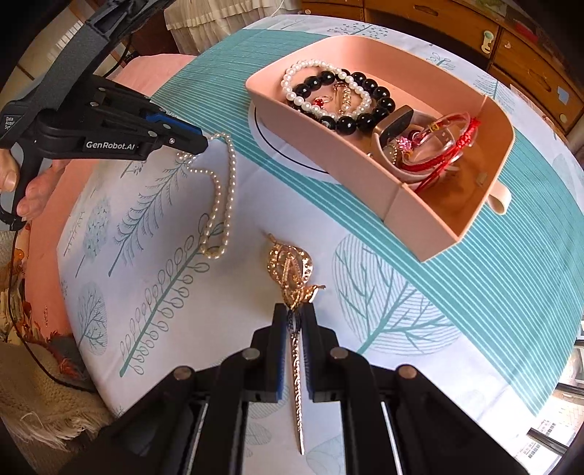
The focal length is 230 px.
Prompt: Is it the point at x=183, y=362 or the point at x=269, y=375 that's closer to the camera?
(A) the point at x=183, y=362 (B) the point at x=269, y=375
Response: B

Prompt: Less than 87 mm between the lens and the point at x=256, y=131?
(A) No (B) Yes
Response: A

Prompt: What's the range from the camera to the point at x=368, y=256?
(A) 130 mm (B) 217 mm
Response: A

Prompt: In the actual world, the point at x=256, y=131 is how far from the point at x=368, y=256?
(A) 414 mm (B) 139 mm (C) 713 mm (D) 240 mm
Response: B

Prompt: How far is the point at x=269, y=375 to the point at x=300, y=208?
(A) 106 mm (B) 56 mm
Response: A

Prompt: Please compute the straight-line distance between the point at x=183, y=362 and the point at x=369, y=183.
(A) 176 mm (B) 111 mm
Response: A

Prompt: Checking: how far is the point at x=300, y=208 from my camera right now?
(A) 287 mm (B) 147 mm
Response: B

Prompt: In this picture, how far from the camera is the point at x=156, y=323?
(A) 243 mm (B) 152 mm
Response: B

